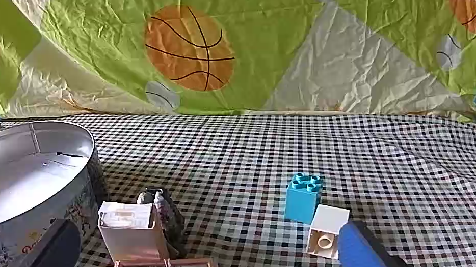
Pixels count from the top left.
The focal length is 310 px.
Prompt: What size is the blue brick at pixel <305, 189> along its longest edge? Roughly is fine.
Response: 5 cm.

